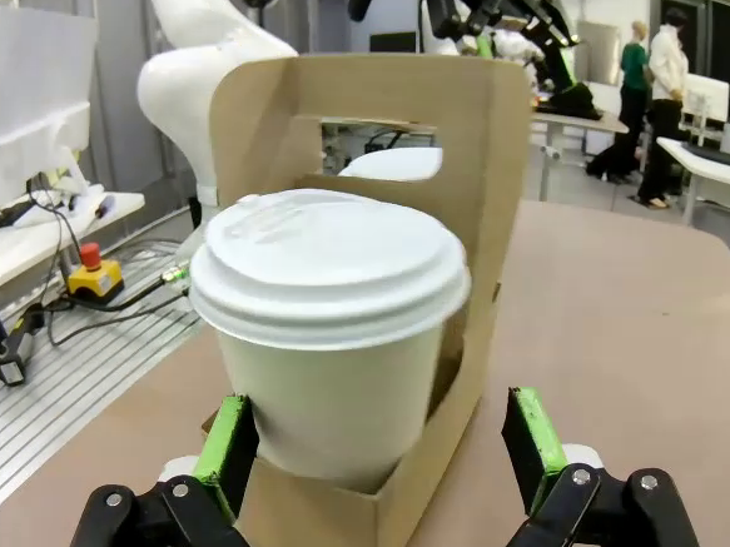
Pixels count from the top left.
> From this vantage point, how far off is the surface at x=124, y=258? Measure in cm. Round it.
Maybe 90 cm.
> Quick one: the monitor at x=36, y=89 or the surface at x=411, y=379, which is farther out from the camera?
Farther: the monitor at x=36, y=89
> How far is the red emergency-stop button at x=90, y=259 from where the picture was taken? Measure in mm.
Roughly 712 mm from the viewpoint.
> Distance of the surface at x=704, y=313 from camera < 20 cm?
no
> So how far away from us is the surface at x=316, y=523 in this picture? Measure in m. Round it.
Its depth is about 0.17 m.
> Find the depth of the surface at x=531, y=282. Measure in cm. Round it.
47 cm from the camera.
